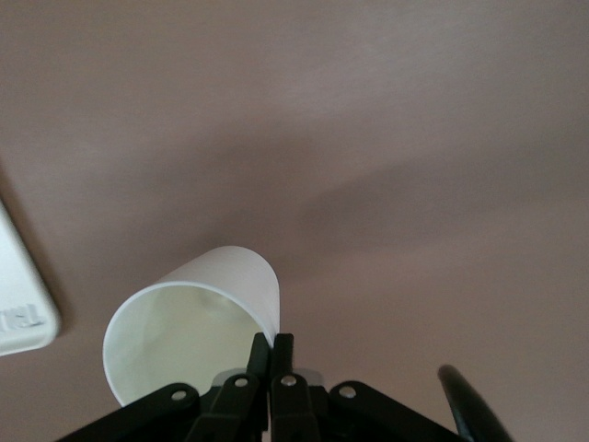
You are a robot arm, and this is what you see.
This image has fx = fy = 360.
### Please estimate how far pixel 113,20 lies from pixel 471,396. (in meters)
about 0.326 m

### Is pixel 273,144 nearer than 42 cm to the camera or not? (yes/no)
yes

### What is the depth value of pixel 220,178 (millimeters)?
about 302 mm

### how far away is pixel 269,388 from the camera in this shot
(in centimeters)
about 12.6 cm

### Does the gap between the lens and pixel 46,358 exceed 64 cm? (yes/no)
no

